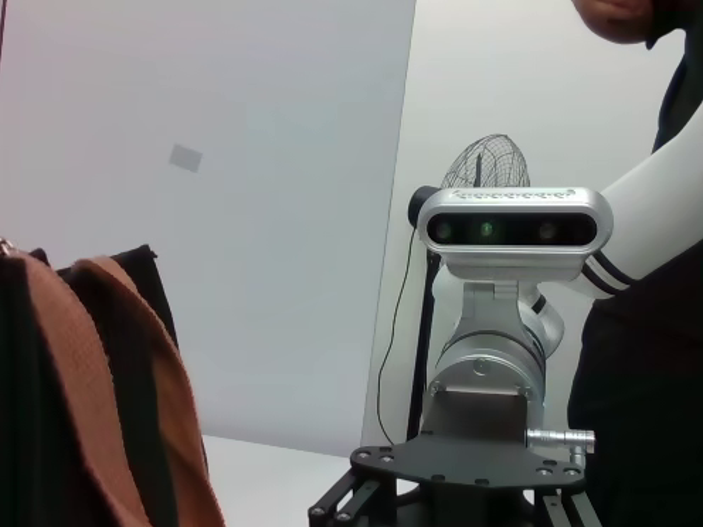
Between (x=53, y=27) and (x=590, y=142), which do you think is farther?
(x=590, y=142)

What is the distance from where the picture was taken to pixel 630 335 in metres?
0.949

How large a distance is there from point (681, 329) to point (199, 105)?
538 mm

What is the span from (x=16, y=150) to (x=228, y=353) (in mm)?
295

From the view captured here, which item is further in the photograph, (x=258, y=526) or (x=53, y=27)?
(x=53, y=27)

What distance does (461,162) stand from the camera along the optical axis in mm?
2572

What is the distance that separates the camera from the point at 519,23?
8.308 feet

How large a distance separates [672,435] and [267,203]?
479mm

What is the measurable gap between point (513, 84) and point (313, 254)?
72.12 inches

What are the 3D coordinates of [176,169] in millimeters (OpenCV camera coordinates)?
(-176, -95, 862)

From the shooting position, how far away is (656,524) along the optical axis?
92.1cm

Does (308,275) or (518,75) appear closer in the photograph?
(308,275)

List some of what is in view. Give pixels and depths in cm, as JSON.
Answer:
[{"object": "fan", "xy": [486, 162], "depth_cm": 256.6}, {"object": "person", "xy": [692, 347], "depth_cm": 89.1}]

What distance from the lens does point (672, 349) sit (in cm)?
90.6

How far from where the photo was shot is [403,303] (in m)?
2.745

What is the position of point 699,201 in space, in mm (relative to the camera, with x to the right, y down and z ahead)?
(228, -41, 579)

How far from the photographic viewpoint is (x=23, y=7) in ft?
2.801

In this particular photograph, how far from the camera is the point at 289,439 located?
881mm
